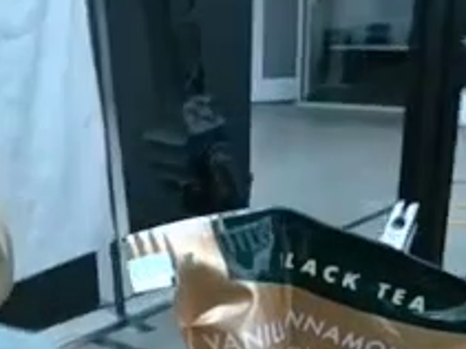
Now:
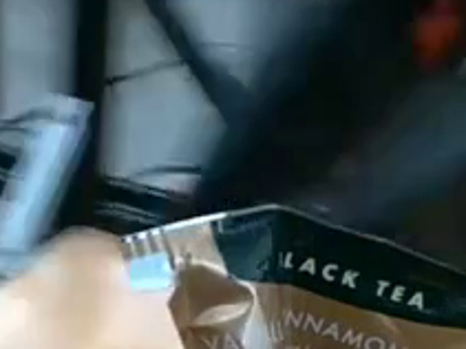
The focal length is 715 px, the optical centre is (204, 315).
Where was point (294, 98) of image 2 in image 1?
moved
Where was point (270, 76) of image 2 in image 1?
moved
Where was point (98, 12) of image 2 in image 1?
[434, 123]
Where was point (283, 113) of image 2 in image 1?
moved
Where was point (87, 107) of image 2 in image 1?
[413, 206]
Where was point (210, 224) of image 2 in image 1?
moved
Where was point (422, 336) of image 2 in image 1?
moved
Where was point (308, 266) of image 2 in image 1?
moved
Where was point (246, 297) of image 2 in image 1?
moved
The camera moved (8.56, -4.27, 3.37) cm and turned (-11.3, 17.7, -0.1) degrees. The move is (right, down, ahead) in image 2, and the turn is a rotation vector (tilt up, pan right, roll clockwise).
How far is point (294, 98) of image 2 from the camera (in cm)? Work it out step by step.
Same point in image 1: it moved, so can't triangulate
Depth ≈ 13.7 cm
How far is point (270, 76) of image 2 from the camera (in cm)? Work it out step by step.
Same point in image 1: it moved, so can't triangulate
Depth ≈ 13.6 cm
